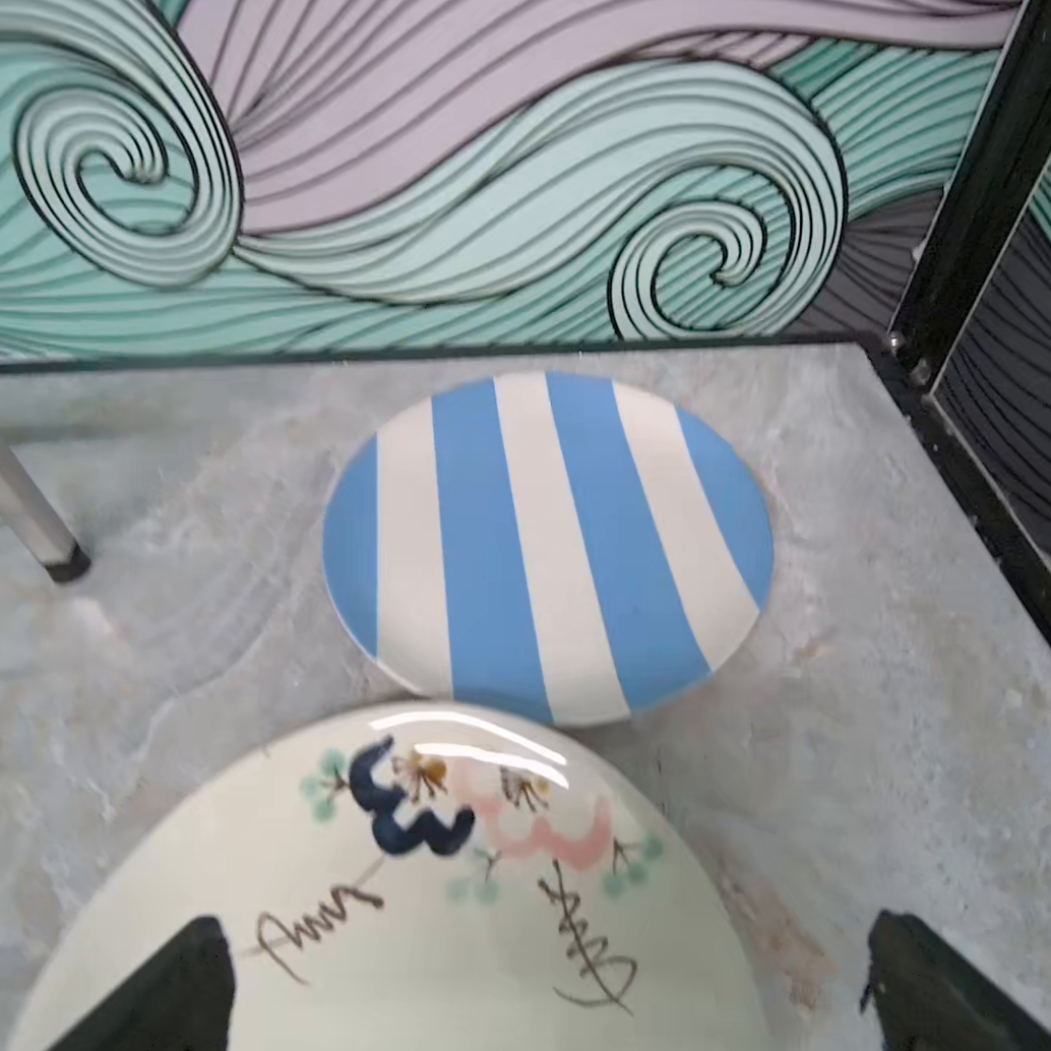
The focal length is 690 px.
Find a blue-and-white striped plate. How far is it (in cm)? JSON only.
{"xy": [543, 523], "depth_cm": 32.2}
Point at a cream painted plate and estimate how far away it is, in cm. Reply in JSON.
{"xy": [502, 1014], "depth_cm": 20.2}
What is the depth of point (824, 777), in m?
0.252
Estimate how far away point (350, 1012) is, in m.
0.202
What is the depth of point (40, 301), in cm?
40.9
